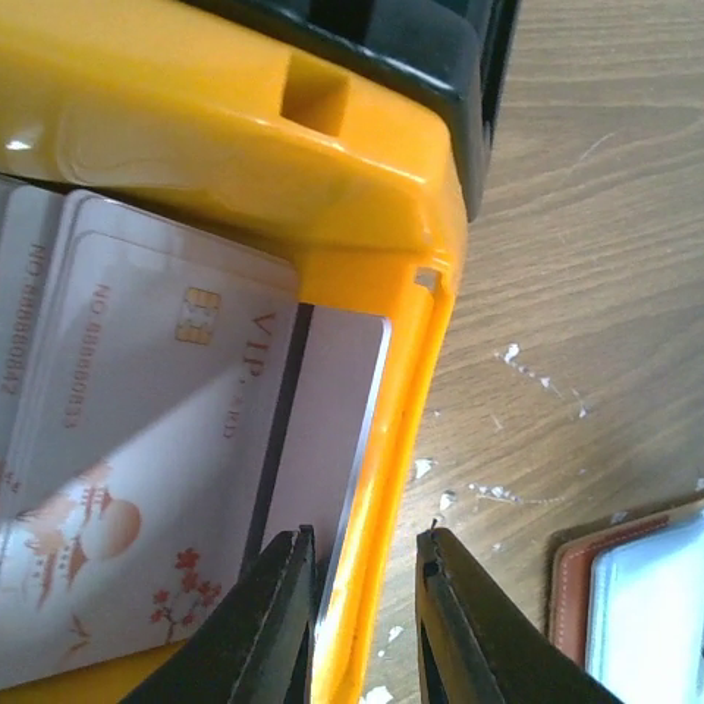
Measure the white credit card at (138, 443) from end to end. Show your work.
Actual span ≈ 9.0 cm
Edges: (92, 662), (184, 227)
Span in pixels = √((184 − 92)² + (662 − 227)²) = 445 px
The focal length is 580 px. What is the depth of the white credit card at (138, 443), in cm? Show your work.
Distance = focal length × actual span ÷ span in pixels = 580 × 9.0 ÷ 445 = 11.7 cm
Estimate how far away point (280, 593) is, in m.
0.072
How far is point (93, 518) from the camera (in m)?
0.113
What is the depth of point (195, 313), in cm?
11.8
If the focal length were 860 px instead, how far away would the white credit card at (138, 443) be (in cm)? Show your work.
Distance = focal length × actual span ÷ span in pixels = 860 × 9.0 ÷ 445 = 17.4 cm
